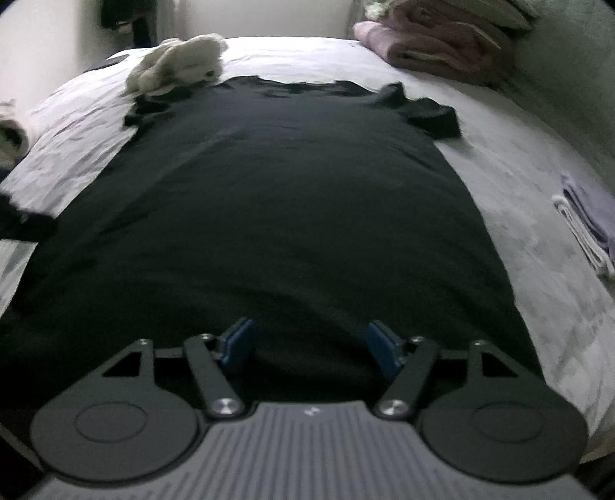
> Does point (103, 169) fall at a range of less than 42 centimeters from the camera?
yes
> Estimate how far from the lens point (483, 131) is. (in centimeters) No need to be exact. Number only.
45
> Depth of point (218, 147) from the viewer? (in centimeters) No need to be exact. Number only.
31
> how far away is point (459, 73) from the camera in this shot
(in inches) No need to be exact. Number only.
30
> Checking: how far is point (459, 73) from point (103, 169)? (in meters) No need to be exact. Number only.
1.07
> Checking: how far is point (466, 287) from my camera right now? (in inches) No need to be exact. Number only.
8
